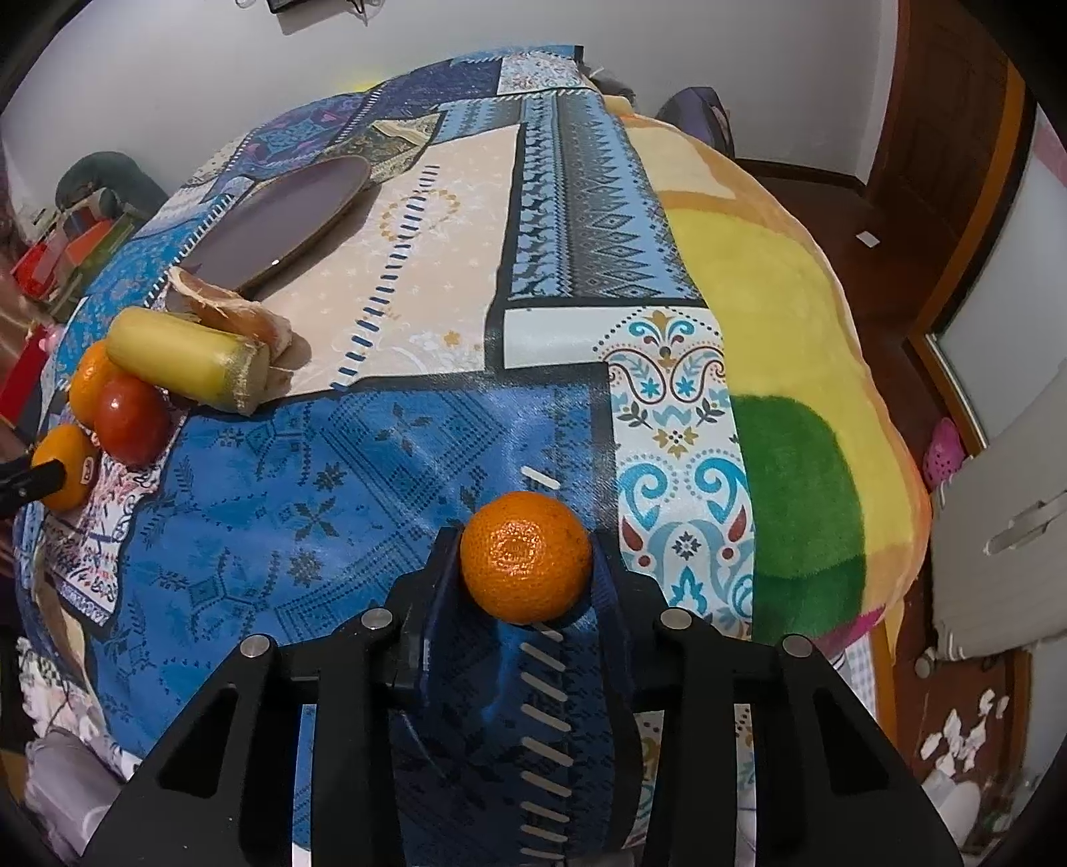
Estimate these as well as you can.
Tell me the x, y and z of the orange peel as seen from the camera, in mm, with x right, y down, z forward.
(-137, -63, 149)
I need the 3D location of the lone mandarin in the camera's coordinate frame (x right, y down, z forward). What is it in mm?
(1, 29, 101)
